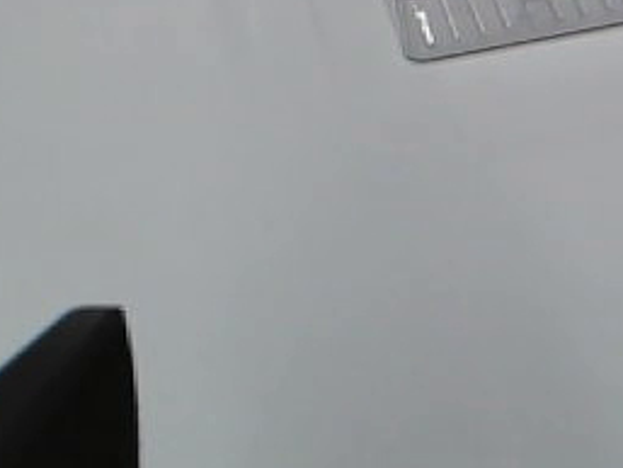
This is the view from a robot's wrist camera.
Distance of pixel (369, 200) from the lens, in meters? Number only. 0.437
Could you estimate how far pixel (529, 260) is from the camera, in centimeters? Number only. 41.7
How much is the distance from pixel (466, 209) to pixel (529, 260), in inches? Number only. 1.2
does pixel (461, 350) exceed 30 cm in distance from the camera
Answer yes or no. yes
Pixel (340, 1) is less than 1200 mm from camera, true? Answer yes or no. yes
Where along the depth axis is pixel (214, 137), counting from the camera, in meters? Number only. 0.458
